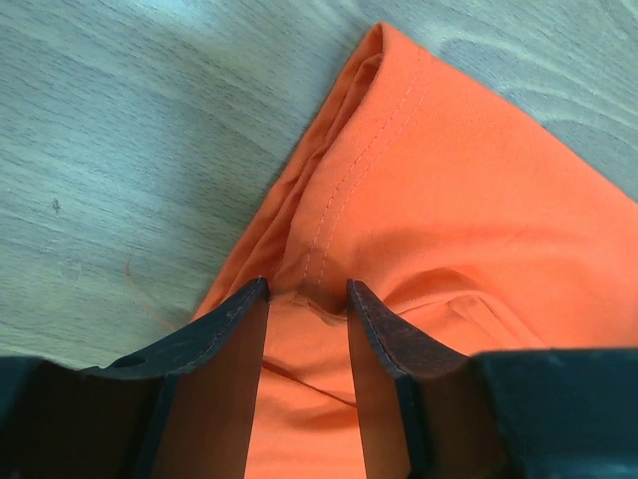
- Should the TCP slide left or right to align with the orange cloth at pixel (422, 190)?
- I'm going with right.
- Along the gripper's pointing direction, would the orange cloth lie beyond a 0.02 m advance? Reply YES or NO.
- YES
